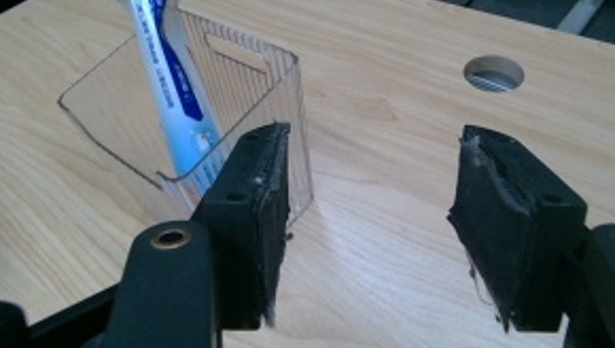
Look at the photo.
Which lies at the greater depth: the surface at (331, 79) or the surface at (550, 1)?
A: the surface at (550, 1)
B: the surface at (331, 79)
A
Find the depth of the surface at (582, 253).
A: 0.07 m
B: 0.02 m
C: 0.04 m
A
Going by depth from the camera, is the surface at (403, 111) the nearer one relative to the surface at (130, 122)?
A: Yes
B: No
B
